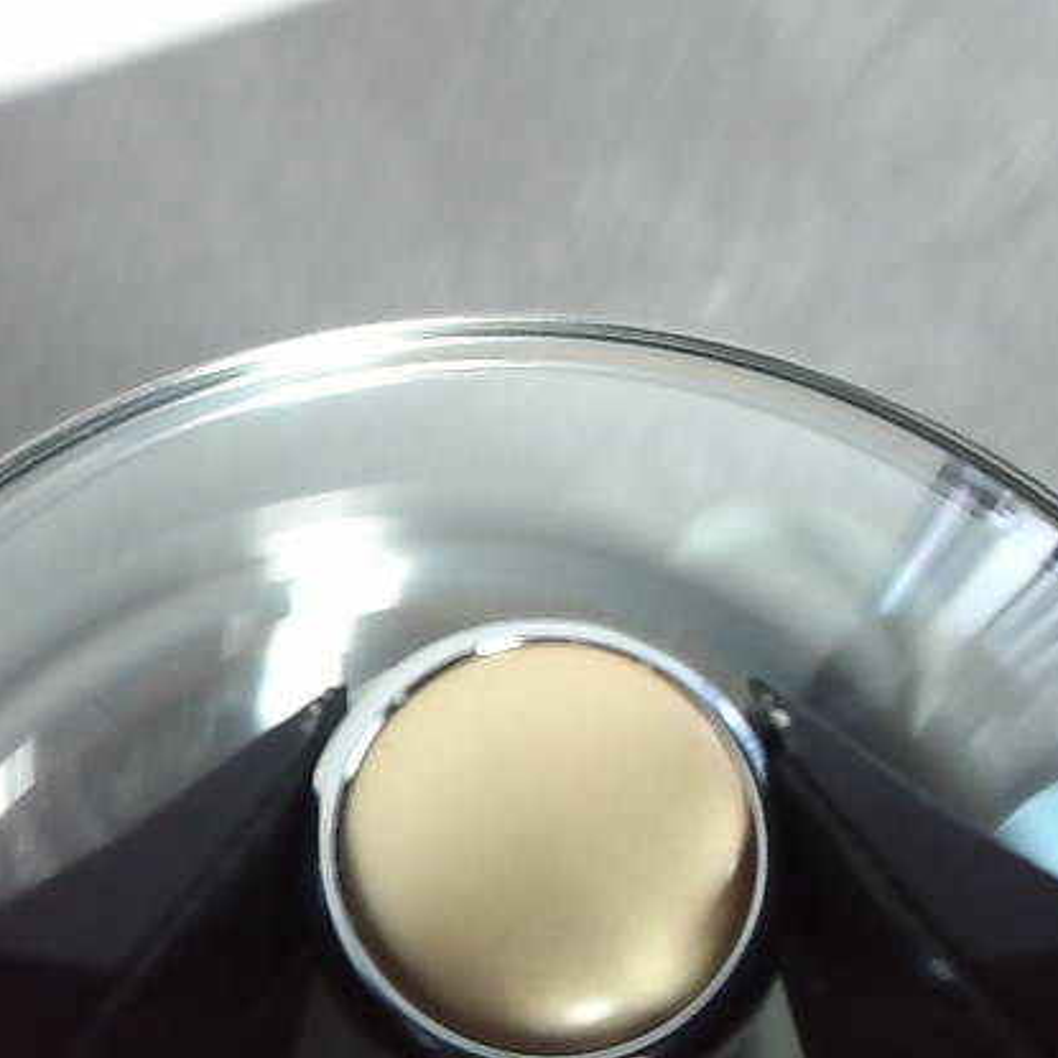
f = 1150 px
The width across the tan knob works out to 3 cm.
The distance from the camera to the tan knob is 10 cm.
